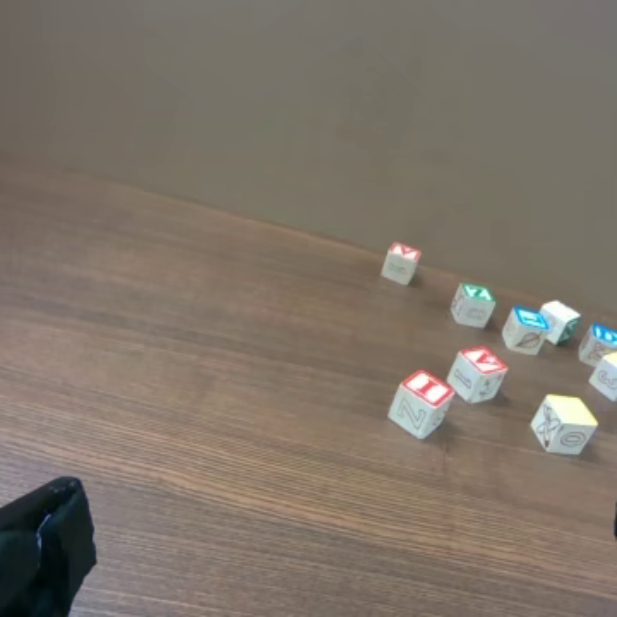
Who's farther from the camera here, the small wooden cube located at (x=616, y=376) or the red-lettered wooden cube located at (x=422, y=400)?
the small wooden cube
Hey, how wide's the red-lettered wooden cube located at (x=422, y=400)?
3.5 cm
